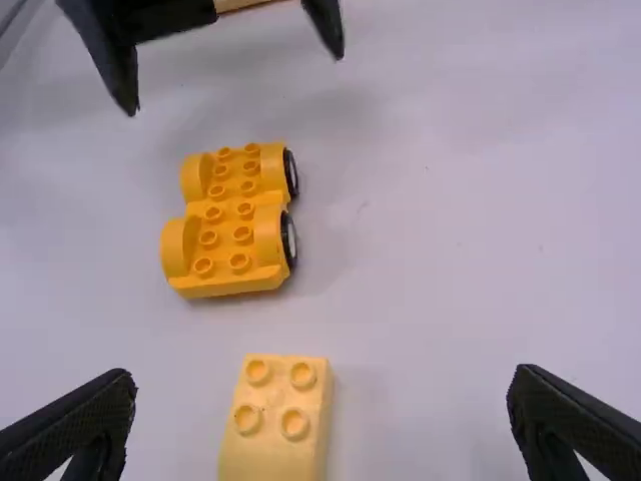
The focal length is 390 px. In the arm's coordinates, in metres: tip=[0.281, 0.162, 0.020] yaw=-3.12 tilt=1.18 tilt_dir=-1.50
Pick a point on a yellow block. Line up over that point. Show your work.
Yellow block: pixel (292, 396)
Going straight down, the gripper lands at: (348, 454)
Error right in the image ≈ -0.017 m
Error up in the image ≈ 0.014 m
Image right, in the arm's axes = (cos(yaw), sin(yaw)) = (cos(-3.12), sin(-3.12)) = (-1.000, -0.022)
Image up, in the arm's axes = (-sin(yaw), cos(yaw)) = (0.022, -1.000)
Move = error right · image right + error up · image up = -0.017 · (-1.000, -0.022) + 0.014 · (0.022, -1.000) = (0.017, -0.014) m
Target = tip + move = (0.281, 0.162) + (0.017, -0.014) = (0.298, 0.148) m
Length of the move = √(0.017² + (-0.014)²) = 0.022 m
Lined up before the move (within 0.02 m)? 0.022 ≥ 0.02, so no
